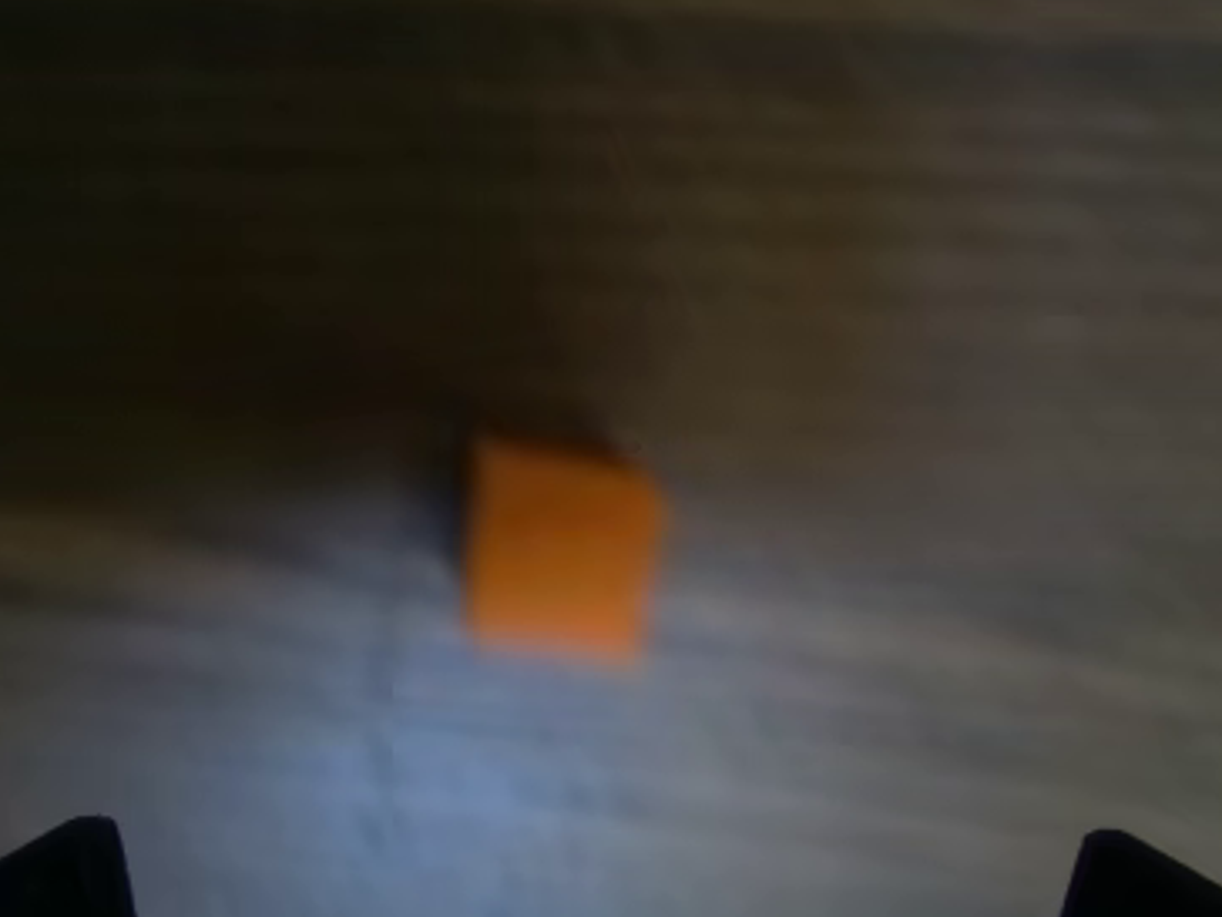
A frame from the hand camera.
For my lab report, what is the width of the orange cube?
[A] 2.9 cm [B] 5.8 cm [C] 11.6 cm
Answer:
A
